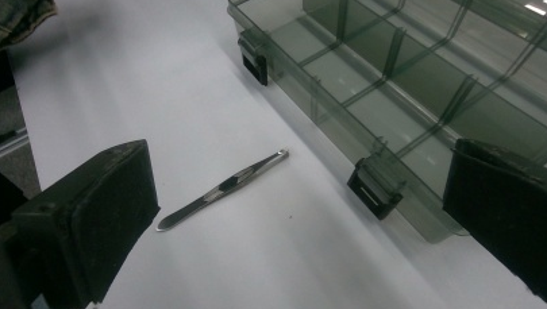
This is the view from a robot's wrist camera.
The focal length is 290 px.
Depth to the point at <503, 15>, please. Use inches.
7.1 inches
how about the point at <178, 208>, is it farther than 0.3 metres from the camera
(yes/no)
no
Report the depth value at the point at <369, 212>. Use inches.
6.3 inches
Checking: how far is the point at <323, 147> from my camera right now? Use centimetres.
18.2 centimetres
